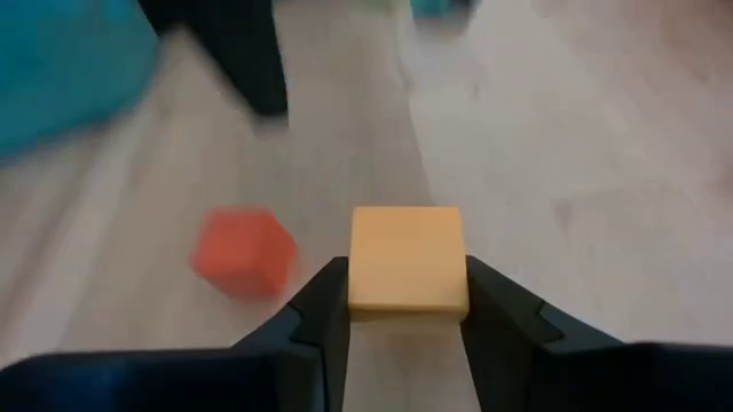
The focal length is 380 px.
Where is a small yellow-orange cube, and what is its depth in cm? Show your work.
Position in the image: (407, 262)
Endpoints: (348, 264), (465, 264)
Apparent size = 465 - 348 = 117 px
Real size: about 3.0 cm
Depth = focal length * real size / apparent size = 380 * 3.0 / 117 = 9.7 cm
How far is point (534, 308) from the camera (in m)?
0.073
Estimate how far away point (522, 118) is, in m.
0.187
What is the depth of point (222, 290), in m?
0.165
